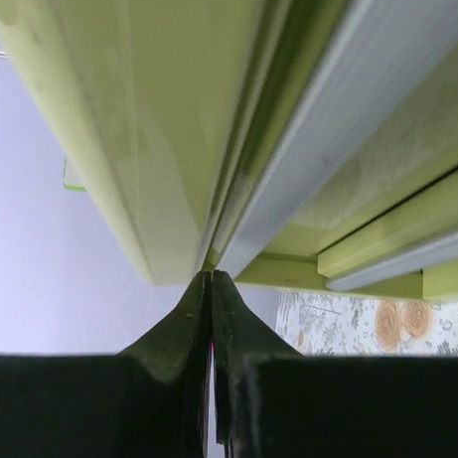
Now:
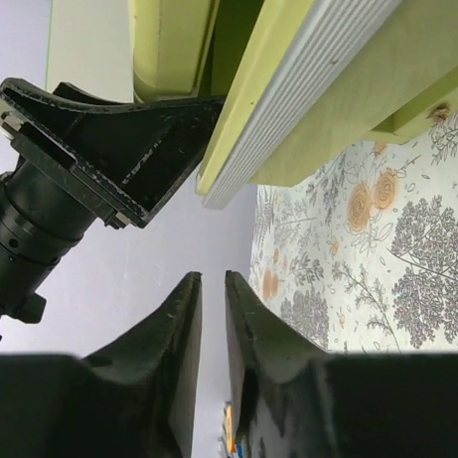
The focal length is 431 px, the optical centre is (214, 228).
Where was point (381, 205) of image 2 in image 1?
[412, 331]
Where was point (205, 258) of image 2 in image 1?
hidden
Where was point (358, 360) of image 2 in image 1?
on the gripper
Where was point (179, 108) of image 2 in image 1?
moved
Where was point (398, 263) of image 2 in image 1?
hidden
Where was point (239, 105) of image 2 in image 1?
moved
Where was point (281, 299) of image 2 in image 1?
hidden
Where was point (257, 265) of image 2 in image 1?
hidden
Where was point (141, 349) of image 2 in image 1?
on the gripper
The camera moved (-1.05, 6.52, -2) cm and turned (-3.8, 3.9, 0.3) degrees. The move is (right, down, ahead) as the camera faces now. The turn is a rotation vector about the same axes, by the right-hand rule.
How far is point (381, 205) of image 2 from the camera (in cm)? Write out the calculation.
In image 1: (412, 331)
Lens distortion: small
Corrected for the turn = (412, 331) rotated by (3.8, -3.9, -0.3) degrees = (376, 298)
Shift in y = 298 - 205 = 93 px
Pixels from centre = 298 - 228 = 70 px
Depth = (focal length · move down - pixels from centre · move ahead) / shift = (431 · 6.52 - 70 · (-2)) / 93 = (2810.12 - (-140)) / 93 = 2950.12 / 93 = 31.7 cm
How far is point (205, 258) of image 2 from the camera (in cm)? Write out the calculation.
In image 1: hidden, so can't triangulate
Estimated depth ≈ 80.2 cm
